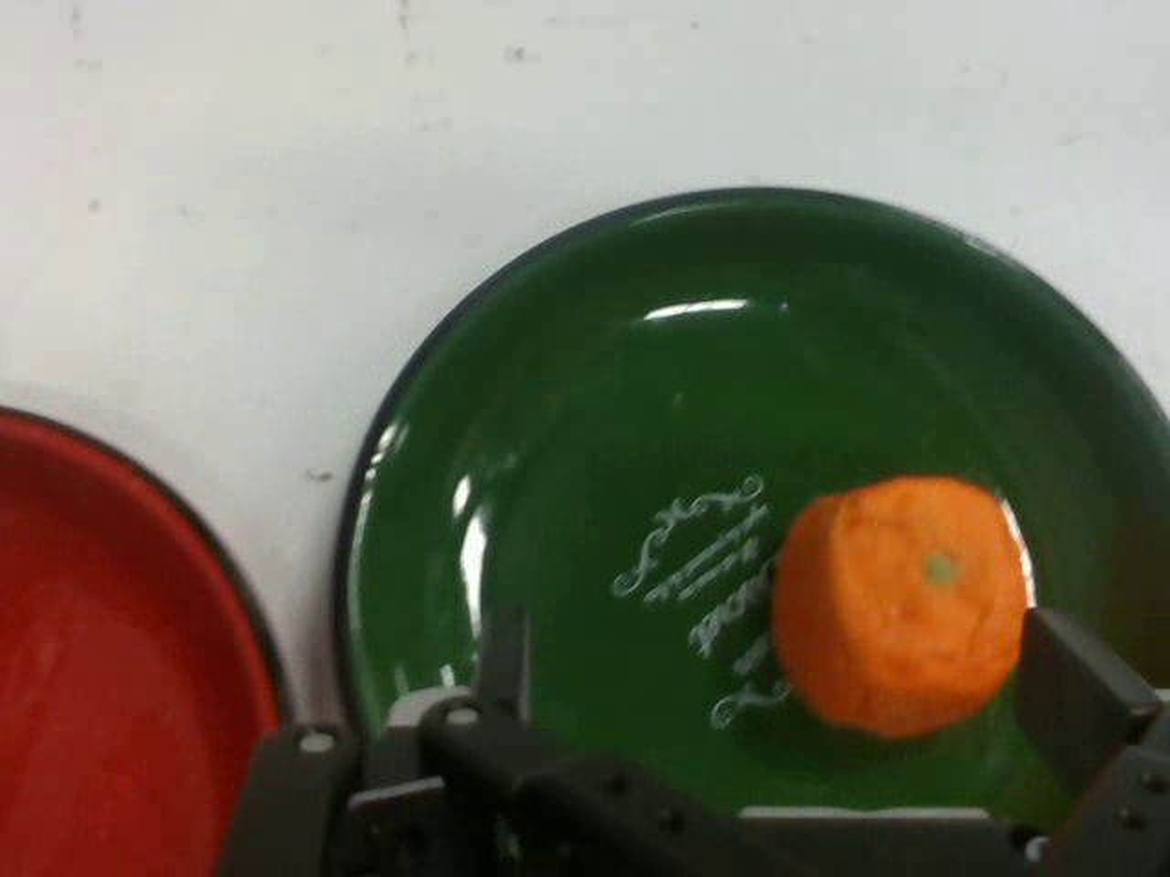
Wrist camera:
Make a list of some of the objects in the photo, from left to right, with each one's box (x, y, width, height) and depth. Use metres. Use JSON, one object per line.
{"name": "red plate", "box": [0, 411, 280, 466], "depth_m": 0.301}
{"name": "green plate", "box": [336, 190, 834, 634], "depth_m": 0.321}
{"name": "orange toy mandarin", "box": [771, 477, 256, 261], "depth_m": 0.256}

